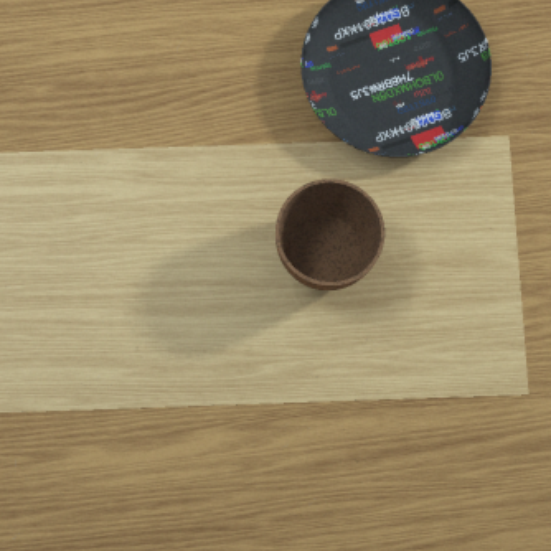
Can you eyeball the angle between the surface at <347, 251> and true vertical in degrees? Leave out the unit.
90
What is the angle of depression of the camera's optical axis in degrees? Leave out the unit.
78
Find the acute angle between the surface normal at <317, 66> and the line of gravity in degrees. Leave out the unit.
25
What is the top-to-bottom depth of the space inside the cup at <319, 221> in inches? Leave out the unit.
2.2
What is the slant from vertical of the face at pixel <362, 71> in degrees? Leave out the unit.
90
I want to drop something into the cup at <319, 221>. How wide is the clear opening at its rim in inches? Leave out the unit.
2.9
